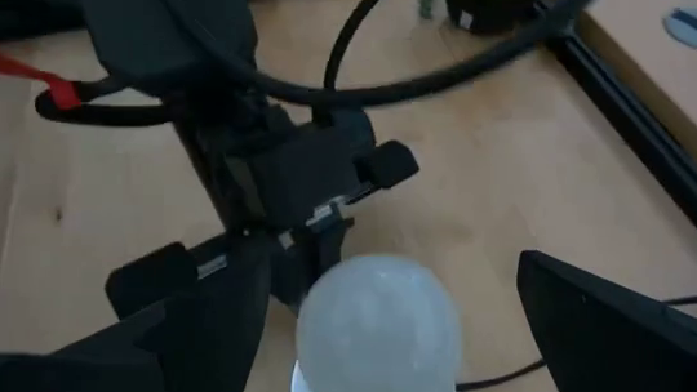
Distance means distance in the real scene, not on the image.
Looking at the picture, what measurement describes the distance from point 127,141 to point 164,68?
0.780 ft

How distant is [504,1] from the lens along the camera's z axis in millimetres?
393

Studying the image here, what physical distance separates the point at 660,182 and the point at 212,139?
0.349 metres

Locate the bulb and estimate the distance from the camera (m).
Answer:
[378, 333], 0.137 m

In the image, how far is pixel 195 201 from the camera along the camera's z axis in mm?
336

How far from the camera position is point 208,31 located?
0.168 metres

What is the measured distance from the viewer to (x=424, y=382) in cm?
13.3

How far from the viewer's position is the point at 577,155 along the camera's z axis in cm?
35.6

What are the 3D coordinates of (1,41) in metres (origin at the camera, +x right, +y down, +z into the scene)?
(-0.366, -0.163, 0.441)

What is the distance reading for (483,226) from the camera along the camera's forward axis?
0.322m

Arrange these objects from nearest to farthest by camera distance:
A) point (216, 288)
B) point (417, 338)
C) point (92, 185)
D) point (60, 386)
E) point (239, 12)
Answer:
point (60, 386), point (216, 288), point (417, 338), point (239, 12), point (92, 185)

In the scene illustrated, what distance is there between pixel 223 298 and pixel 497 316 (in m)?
0.249

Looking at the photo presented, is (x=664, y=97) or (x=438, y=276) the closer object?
(x=438, y=276)

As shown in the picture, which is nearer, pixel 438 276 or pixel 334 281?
pixel 334 281

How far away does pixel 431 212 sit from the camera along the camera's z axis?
0.329 meters

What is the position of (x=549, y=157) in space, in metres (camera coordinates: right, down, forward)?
(0.172, -0.033, 0.355)

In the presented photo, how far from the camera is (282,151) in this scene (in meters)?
0.190

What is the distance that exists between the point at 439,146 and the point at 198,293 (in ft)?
1.019
